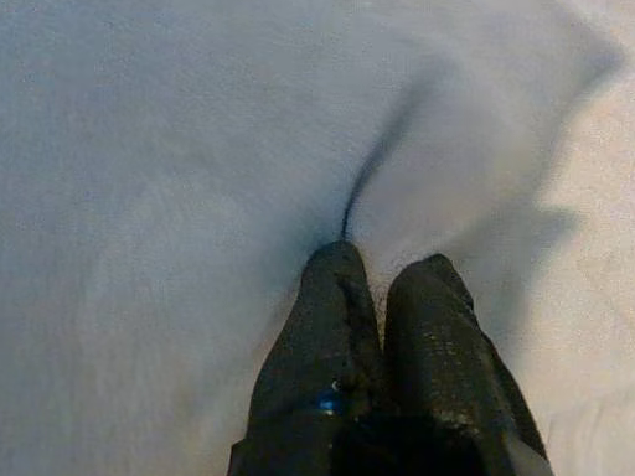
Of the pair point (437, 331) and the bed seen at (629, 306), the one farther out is the bed seen at (629, 306).
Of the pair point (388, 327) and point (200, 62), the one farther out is point (200, 62).
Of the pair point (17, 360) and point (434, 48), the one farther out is point (434, 48).
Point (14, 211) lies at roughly 87 mm from the camera.
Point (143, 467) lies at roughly 78 mm from the camera.
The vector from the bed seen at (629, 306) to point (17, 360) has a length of 323 mm.
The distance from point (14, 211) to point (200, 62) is 44 mm.
